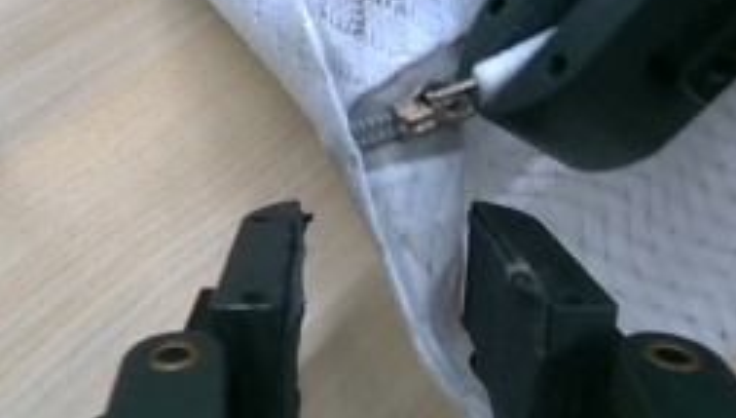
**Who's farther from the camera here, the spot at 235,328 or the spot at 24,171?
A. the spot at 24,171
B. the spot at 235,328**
A.

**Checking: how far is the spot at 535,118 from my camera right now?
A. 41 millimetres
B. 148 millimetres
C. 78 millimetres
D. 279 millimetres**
C.

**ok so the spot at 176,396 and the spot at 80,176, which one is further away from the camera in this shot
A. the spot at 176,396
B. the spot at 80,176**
B.

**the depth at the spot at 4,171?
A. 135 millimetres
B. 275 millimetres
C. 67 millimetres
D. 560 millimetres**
A.

